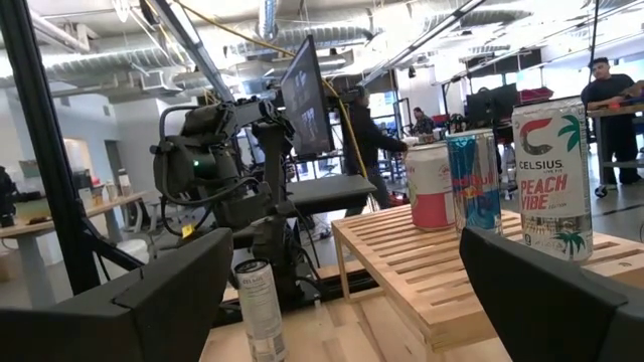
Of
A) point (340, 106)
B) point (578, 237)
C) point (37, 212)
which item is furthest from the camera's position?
point (37, 212)

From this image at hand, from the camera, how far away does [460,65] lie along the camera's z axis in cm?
515.2

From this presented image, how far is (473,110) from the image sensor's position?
3732mm

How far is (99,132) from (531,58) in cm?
671.8

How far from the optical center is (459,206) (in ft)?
1.316

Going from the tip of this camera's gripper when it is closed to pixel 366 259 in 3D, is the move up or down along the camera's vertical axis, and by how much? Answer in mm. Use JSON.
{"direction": "down", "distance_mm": 79}

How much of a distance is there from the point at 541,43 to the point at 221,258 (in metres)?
6.255

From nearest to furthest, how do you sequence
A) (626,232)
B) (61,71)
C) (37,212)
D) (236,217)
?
1. (236,217)
2. (37,212)
3. (626,232)
4. (61,71)

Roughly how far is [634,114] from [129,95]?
21.498 ft

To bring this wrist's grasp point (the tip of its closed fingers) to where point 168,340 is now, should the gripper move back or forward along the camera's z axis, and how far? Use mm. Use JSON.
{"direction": "back", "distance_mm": 39}

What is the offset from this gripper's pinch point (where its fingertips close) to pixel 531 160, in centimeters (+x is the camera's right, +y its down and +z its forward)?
(19.1, -4.0, 19.8)

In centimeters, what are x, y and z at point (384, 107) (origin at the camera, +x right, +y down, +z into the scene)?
(106.9, -124.3, 534.2)

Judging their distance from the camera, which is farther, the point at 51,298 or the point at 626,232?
the point at 626,232

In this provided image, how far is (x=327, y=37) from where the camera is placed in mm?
4569

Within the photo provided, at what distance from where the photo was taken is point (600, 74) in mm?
3438

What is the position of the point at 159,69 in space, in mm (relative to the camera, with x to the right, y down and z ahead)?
(-2341, -1649, 4718)

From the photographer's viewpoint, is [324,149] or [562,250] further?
[324,149]

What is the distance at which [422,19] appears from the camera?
450.3 centimetres

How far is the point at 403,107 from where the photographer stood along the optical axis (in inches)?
206.04

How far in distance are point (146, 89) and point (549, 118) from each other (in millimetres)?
5666

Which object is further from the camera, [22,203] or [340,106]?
[22,203]

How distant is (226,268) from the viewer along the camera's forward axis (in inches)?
3.99

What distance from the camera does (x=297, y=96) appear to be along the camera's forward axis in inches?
49.70

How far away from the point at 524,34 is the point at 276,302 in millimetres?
5994

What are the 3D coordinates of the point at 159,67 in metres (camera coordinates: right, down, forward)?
(-2.245, -1.609, 4.524)

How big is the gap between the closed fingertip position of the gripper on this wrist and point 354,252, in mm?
370

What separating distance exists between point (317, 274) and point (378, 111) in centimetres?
495.0
